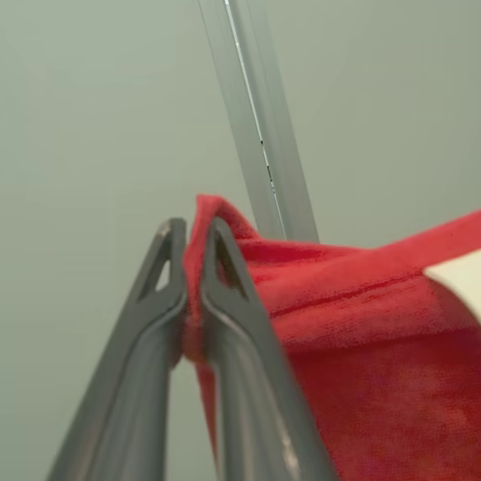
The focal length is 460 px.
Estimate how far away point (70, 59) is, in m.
0.47
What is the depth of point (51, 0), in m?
0.46
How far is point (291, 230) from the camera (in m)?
0.51
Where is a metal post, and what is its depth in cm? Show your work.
Location: (247, 72)
Edges: (215, 70), (275, 56)
Apparent size = √((275 - 215)² + (70 - 56)²) = 62 px
True size ≈ 6.6 cm
Depth = focal length · true size / apparent size = 460 · 6.6 / 62 = 49.0 cm
